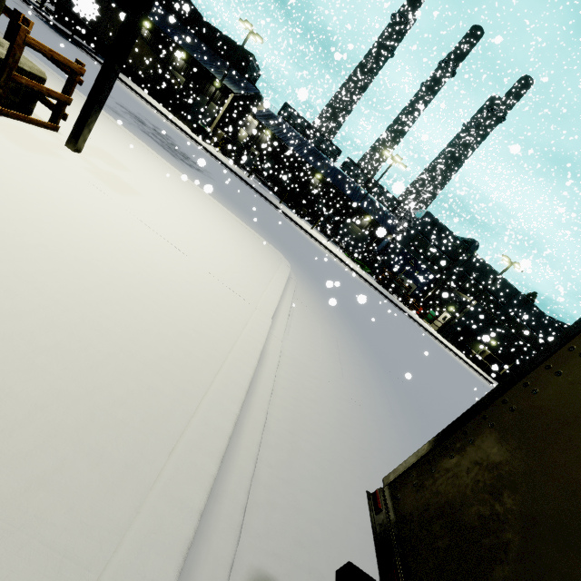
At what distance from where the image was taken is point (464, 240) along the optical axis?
37.5m

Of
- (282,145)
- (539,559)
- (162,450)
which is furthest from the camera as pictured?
(282,145)

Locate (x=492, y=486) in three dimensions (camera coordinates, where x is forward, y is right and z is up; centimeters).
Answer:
(117, 81, -79)

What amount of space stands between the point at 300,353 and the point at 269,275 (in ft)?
7.67

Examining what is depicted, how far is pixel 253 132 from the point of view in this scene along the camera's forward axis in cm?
739

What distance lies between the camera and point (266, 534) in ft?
7.59

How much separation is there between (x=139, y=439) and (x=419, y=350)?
50.7 ft

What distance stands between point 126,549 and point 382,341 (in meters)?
10.4

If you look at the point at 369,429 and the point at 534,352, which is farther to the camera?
the point at 534,352

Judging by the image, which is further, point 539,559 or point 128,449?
point 128,449

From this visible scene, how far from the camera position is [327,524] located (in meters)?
2.78

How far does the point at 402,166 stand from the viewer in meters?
26.8

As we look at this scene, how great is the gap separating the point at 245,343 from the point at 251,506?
1760mm

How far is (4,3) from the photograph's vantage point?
4.55 metres

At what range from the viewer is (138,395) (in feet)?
7.29

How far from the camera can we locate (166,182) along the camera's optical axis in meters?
7.58

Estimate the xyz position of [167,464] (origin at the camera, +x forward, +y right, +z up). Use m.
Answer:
(1.94, -0.82, -1.16)

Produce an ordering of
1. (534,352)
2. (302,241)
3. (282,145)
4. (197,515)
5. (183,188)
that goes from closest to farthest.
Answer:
(197,515) < (183,188) < (302,241) < (534,352) < (282,145)

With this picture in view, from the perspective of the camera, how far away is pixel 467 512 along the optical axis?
3.89ft

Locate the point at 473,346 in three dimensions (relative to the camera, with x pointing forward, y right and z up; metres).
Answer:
(31.31, 19.72, -6.02)

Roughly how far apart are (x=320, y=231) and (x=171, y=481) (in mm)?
38131

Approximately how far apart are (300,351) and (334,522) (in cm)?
283

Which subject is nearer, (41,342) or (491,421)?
(491,421)
